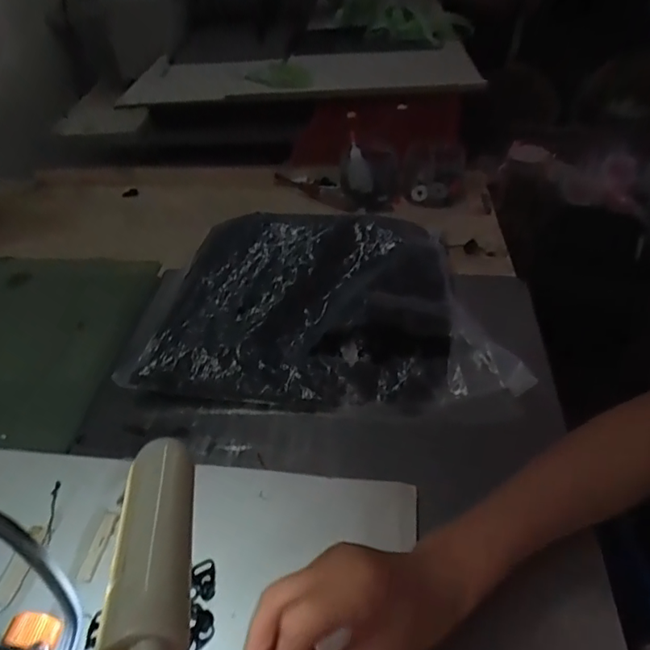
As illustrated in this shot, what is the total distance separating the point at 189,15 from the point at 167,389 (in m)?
1.090

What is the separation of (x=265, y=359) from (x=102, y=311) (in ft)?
0.681

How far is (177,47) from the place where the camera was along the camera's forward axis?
1.219 meters

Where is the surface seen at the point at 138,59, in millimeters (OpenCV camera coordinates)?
(-443, -630, 1219)

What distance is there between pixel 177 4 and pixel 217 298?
1.041m

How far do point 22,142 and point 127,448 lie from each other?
3.444 feet

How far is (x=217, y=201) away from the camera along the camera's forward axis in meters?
0.706

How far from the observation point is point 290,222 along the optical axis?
0.563 metres

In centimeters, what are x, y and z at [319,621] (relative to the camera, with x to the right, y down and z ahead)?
(-0.2, 13.5, 23.5)

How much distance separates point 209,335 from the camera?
46.5 cm

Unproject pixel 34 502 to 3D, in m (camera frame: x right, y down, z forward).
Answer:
(-0.223, 0.136, 0.394)

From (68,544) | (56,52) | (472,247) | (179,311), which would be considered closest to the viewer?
(68,544)

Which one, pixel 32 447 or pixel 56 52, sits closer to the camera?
pixel 32 447

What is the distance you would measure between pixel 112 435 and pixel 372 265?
0.288 m

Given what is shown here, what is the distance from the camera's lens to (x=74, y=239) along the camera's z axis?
0.658 metres

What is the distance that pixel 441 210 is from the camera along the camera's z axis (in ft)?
2.242

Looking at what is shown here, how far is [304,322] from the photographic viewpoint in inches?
19.02

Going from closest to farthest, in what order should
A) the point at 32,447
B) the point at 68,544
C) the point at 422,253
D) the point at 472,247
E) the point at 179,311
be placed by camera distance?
the point at 68,544 < the point at 32,447 < the point at 179,311 < the point at 422,253 < the point at 472,247

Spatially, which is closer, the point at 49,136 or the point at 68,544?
the point at 68,544

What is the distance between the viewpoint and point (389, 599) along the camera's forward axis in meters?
0.248

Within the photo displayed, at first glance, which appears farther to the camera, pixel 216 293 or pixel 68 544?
pixel 216 293

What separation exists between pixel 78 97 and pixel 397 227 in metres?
1.032

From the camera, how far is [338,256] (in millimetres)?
535
